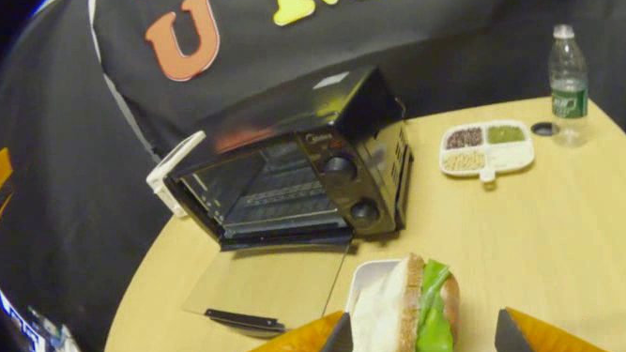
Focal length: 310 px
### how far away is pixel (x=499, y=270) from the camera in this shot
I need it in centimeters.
26.1

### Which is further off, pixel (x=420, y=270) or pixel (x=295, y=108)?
pixel (x=295, y=108)

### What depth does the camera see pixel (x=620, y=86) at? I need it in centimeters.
40.1

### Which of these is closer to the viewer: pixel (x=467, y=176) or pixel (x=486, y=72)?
pixel (x=467, y=176)

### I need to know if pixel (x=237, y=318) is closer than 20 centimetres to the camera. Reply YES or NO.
NO

